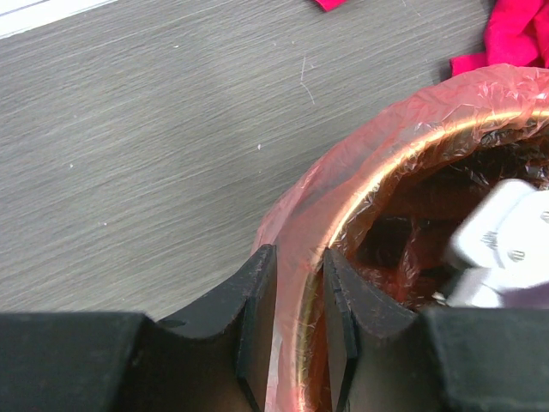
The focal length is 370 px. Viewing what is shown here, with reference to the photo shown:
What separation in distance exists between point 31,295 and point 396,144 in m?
0.419

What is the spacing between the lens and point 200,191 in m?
0.416

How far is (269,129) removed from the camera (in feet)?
1.377

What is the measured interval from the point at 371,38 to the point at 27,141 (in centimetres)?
39.9

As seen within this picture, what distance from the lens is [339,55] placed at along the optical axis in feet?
1.393

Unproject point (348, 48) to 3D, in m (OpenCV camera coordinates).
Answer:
(0.087, -0.183, 0.425)

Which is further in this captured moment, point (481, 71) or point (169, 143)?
point (169, 143)

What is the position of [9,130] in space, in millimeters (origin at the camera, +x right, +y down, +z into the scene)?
(-283, -81, 419)

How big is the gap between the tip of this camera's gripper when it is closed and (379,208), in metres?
0.040

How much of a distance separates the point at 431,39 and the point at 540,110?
331 millimetres

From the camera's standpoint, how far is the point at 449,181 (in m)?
0.195

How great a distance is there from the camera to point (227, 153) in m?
0.418

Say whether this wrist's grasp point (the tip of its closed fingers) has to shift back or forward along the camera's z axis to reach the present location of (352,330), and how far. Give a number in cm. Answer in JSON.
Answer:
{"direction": "back", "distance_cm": 8.6}

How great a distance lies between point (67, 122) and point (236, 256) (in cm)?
23.4

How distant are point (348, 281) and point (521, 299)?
6.5 centimetres

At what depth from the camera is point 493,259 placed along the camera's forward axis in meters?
0.126

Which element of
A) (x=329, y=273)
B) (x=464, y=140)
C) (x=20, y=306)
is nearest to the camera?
(x=329, y=273)

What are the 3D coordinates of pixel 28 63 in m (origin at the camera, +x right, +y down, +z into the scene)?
(-0.266, -0.155, 0.423)

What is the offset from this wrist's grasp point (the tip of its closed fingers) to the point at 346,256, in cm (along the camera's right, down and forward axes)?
(2.1, 0.2, 0.3)

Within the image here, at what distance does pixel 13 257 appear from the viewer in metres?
0.411

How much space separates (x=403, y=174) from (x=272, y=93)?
0.299 m

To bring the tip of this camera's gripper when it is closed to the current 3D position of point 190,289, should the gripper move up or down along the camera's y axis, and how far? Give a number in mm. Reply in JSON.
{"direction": "down", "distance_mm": 72}

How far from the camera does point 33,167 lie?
417 millimetres

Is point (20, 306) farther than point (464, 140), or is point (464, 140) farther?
point (20, 306)

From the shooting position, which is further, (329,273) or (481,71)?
(481,71)

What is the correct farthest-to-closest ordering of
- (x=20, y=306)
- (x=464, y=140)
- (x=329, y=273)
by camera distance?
1. (x=20, y=306)
2. (x=464, y=140)
3. (x=329, y=273)

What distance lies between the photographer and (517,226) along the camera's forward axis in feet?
0.417
